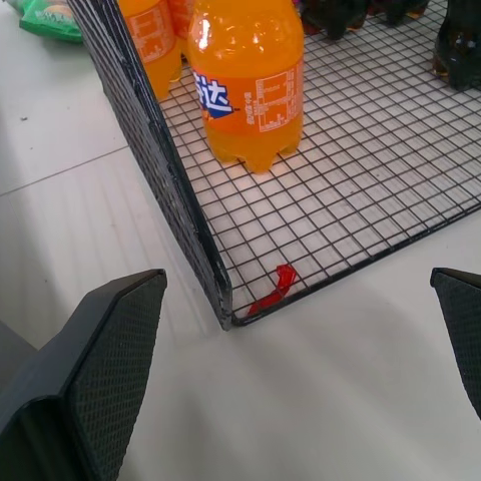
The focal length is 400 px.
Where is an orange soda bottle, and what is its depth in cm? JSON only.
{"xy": [249, 80], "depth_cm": 19.6}
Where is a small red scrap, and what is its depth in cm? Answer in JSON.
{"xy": [286, 278], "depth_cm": 19.9}
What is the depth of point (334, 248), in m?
0.208
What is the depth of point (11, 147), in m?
0.284
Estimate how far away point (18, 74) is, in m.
0.348
